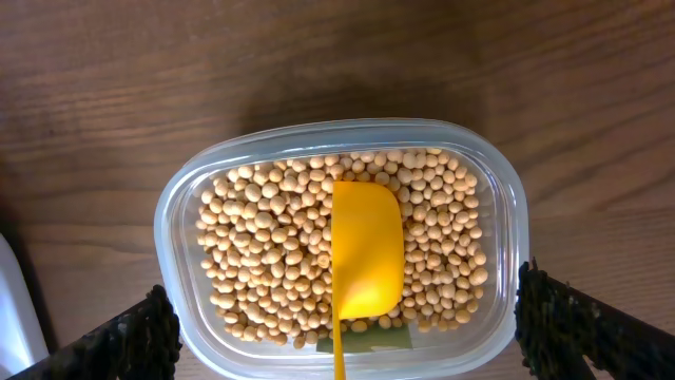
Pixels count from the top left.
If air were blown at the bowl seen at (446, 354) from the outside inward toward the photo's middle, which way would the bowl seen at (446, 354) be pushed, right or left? Left
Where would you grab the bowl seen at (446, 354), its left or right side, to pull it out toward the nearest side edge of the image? Right
